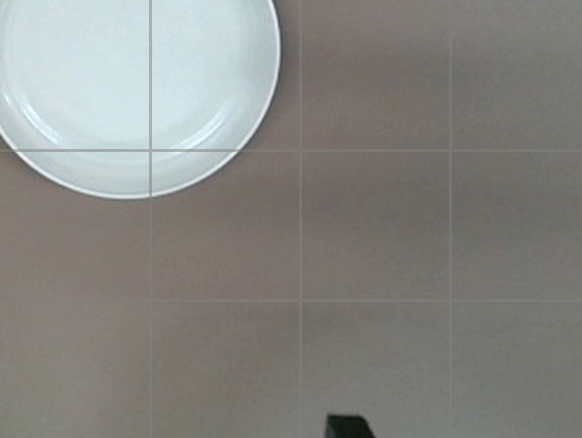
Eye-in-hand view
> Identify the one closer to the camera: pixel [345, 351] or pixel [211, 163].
pixel [211, 163]
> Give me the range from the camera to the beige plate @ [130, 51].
510 mm
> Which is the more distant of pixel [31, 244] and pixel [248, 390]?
pixel [248, 390]
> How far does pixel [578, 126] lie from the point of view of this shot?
614 mm
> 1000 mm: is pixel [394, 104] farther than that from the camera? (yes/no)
no
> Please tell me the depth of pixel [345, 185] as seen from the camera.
594 mm
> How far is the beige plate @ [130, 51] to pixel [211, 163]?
96 mm
